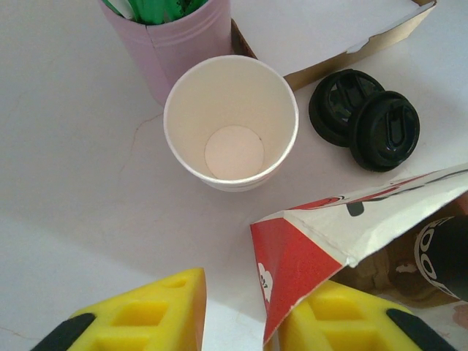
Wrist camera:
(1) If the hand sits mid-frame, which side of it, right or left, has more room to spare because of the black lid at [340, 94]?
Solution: left
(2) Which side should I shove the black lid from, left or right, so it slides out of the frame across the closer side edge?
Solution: left
